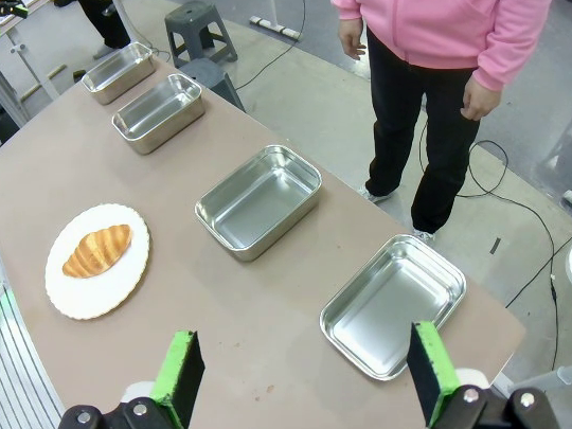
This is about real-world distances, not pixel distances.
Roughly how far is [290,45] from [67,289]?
7.549 feet

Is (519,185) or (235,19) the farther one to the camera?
(235,19)

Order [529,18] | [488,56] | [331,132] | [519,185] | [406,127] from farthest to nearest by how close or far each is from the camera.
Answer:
[331,132] → [519,185] → [406,127] → [488,56] → [529,18]

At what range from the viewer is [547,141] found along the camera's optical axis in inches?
68.42

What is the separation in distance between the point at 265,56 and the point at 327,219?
6.915ft

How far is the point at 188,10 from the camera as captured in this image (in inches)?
82.90

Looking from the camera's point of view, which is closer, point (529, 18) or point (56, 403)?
point (529, 18)

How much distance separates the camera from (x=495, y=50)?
65.5 centimetres

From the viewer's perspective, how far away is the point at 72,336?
547 mm

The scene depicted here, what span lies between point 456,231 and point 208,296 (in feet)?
4.290

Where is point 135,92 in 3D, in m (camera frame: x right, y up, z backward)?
(-0.371, 0.304, -0.861)

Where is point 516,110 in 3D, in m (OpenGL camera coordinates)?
(1.333, 0.616, -1.880)

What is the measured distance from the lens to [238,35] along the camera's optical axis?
2608mm

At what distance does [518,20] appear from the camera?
22.26 inches

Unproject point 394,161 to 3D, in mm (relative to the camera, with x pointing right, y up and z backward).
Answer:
(415, 205, -1411)

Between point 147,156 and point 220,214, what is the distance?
23.5 centimetres

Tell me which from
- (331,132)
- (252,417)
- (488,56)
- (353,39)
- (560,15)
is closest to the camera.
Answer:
(252,417)

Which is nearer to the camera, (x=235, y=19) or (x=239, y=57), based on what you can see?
(x=239, y=57)

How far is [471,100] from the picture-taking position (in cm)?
78.1

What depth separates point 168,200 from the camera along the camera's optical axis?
66.8 cm

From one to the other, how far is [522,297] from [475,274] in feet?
0.777

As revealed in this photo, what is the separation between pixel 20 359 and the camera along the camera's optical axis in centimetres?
67.5

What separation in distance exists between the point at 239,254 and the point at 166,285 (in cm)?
13.7
